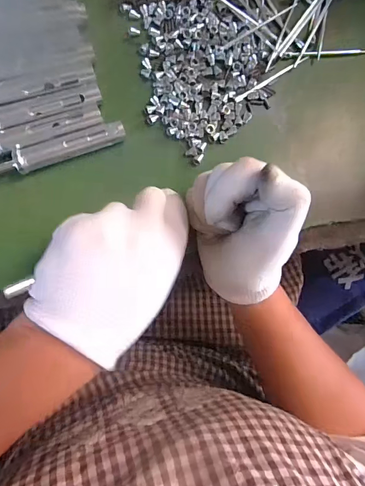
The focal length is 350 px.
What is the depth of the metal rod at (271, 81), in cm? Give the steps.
Edge pixels: (235, 101), (308, 57)
Actual size ≈ 7.9 cm
Apparent size = sqrt((308 - 235)^2 + (101 - 57)^2) = 85 px
Depth = focal length * actual size / apparent size = 350 * 7.9 / 85 = 32.5 cm
